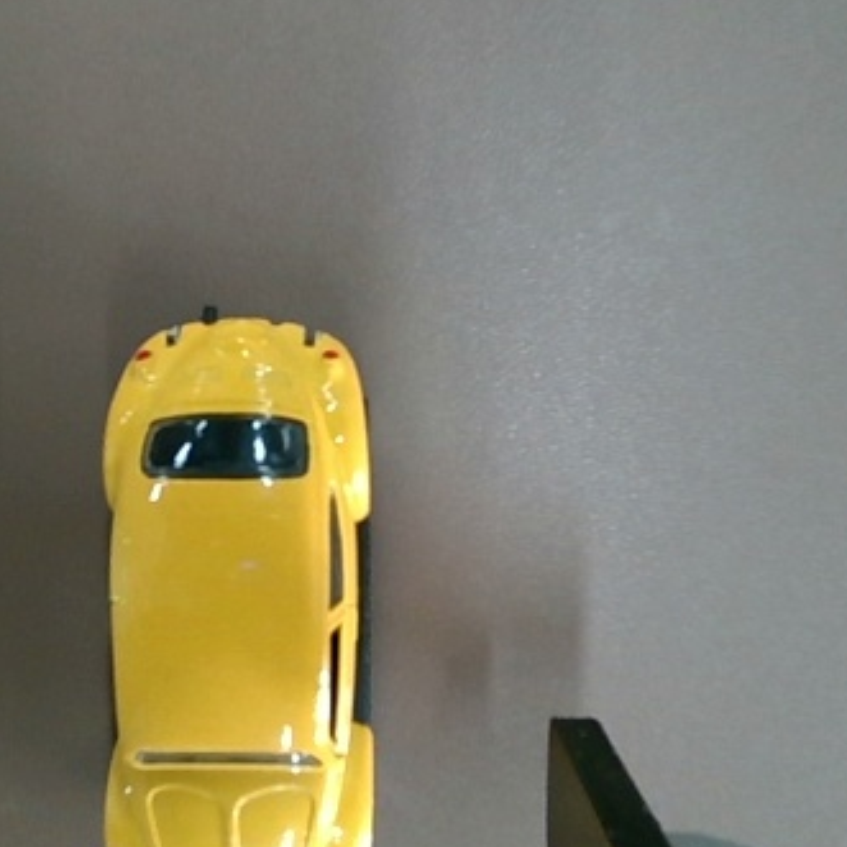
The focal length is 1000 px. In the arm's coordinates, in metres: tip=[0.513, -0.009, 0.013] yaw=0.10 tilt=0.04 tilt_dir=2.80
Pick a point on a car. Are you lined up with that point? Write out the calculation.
Car: at (236, 620)
Going straight down, the gripper lands at: (257, 736)
Gap right in the image ≈ -0.002 m
Gap up in the image ≈ 0.024 m
Image right, in the arm's axes = (cos(yaw), sin(yaw)) = (cos(0.10), sin(0.10)) = (0.995, 0.100)
Image up, in the arm's axes = (-sin(yaw), cos(yaw)) = (-0.100, 0.995)
Move = gap right · image right + gap up · image up = -0.002 · (0.995, 0.100) + 0.024 · (-0.100, 0.995) = (-0.004, 0.024) m
Target = tip + move = (0.513, -0.009) + (-0.004, 0.024) = (0.509, 0.015) m
Distance to move = √((-0.004)² + 0.024²) = 0.024 m
Lined up (within 0.02 m)? 0.024 ≥ 0.02, so no
